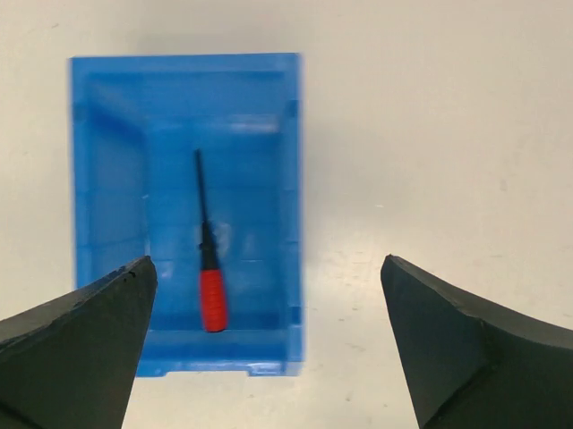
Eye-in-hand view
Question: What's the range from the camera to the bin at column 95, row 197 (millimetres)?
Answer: Approx. 264mm

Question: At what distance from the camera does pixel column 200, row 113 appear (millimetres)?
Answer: Approx. 346mm

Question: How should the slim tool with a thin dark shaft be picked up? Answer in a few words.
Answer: Gently, by its thicker handle end

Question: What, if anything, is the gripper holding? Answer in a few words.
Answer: Nothing, it's empty

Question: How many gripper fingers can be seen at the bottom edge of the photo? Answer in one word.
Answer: Two

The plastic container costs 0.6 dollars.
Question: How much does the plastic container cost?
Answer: The plastic container costs 0.6 dollars.

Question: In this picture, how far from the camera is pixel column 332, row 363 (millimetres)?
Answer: Approx. 371mm

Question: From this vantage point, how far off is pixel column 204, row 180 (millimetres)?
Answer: Approx. 364mm

